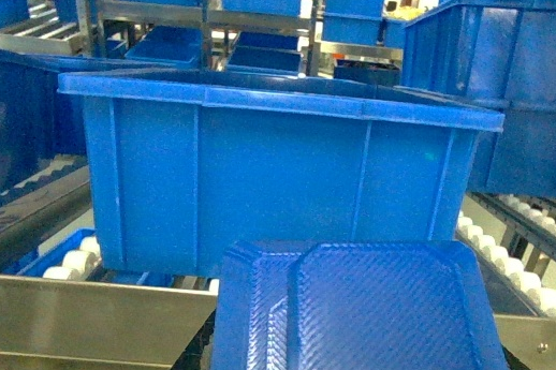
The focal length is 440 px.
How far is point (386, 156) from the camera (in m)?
0.353
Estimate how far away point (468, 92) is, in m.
0.749
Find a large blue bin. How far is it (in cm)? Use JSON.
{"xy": [544, 62], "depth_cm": 72.5}
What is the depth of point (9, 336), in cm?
33.5
